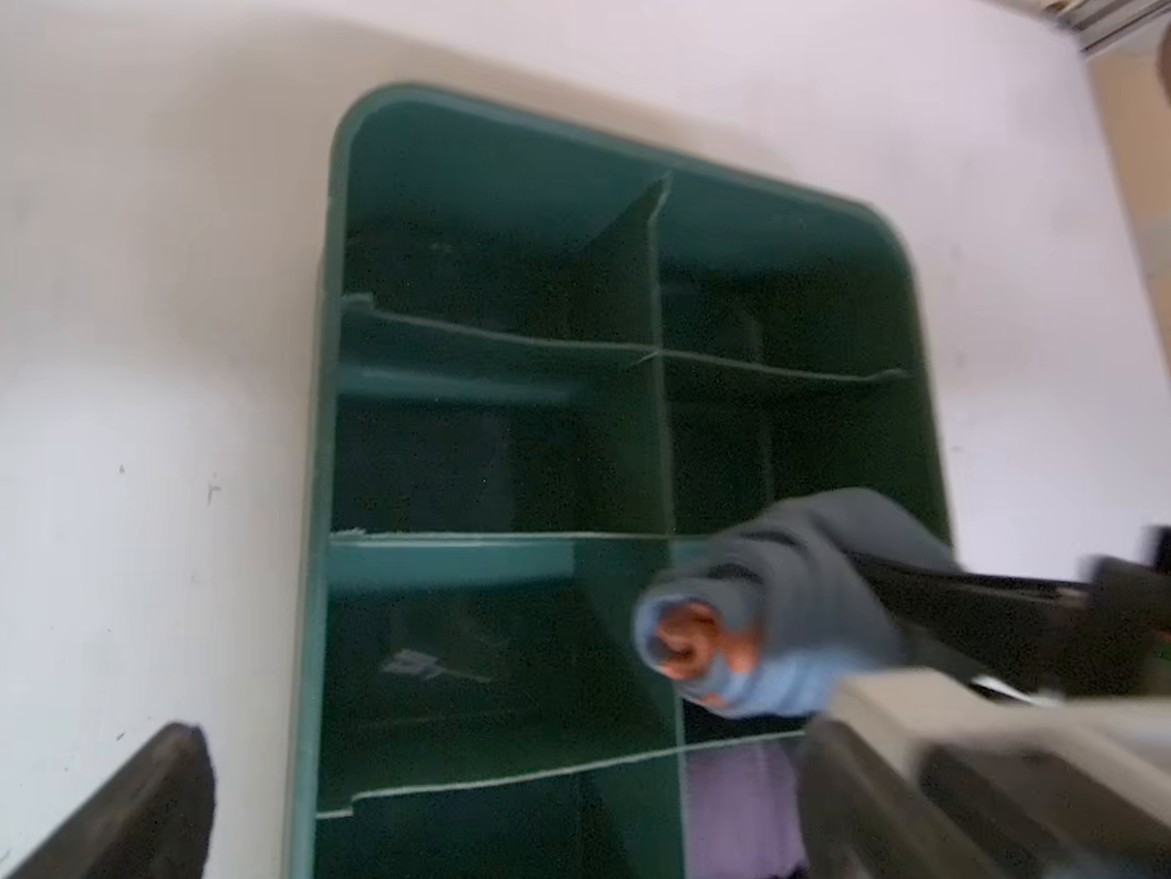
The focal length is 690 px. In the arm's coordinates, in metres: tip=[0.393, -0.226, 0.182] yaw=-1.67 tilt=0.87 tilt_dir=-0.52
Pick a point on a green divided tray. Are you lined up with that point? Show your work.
Green divided tray: at (623, 340)
Where the gripper would land, going straight down: (291, 669)
Gap right in the image ≈ 0.102 m
Gap up in the image ≈ 0.108 m
Image right, in the arm's axes = (cos(yaw), sin(yaw)) = (cos(-1.67), sin(-1.67)) = (-0.099, -0.995)
Image up, in the arm's axes = (-sin(yaw), cos(yaw)) = (0.995, -0.099)
Move = gap right · image right + gap up · image up = 0.102 · (-0.099, -0.995) + 0.108 · (0.995, -0.099) = (0.097, -0.112) m
New position = tip + move = (0.393, -0.226) + (0.097, -0.112) = (0.490, -0.338) m
Distance to move = √(0.097² + (-0.112)²) = 0.148 m
Lined up (within 0.02 m)? 0.148 ≥ 0.02, so no
